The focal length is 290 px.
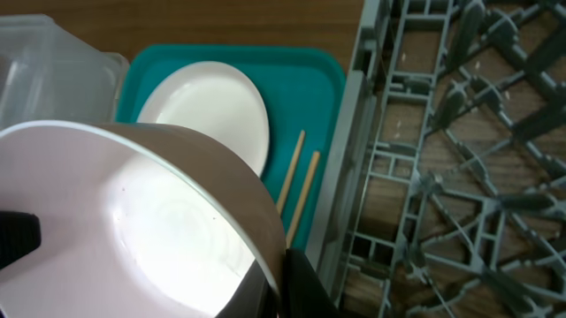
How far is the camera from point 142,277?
5.46 inches

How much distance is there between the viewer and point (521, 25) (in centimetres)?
22.1

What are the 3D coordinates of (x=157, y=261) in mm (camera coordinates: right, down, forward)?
(-59, 50, 137)

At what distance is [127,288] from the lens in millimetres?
136

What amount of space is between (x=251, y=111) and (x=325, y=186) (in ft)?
0.532

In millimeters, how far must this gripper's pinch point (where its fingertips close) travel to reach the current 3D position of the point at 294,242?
182

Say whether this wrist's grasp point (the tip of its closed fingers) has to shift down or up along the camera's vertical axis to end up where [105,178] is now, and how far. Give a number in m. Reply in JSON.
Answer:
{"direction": "up", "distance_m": 0.025}

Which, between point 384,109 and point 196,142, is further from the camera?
point 384,109

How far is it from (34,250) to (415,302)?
9.57 inches

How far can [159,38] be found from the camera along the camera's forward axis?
39.8 centimetres

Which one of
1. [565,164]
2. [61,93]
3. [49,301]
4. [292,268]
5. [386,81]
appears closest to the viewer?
[292,268]

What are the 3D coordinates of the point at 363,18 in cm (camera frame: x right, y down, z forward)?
(5.1, -8.6, 17.6)

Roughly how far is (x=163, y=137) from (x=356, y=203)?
17.3cm

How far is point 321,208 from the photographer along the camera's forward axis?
0.556 feet

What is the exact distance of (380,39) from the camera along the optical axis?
0.201 meters

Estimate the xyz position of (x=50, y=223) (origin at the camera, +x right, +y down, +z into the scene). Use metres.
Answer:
(-0.098, 0.028, 0.121)

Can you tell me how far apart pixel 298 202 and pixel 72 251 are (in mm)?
183

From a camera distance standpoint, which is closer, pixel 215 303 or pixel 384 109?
pixel 215 303

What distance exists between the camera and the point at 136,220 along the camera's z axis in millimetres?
136

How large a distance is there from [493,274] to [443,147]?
0.317 ft

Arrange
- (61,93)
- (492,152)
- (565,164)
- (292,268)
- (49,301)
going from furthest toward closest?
(61,93), (492,152), (565,164), (49,301), (292,268)

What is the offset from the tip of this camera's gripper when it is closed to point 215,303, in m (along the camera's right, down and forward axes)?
(-0.030, 0.032, 0.036)

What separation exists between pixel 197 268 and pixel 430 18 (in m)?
0.260

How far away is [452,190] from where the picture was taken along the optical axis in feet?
0.724

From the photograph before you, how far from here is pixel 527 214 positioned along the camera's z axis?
0.199 meters

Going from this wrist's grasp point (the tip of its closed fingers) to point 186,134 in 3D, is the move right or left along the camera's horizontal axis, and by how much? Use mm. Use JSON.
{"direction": "left", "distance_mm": 32}
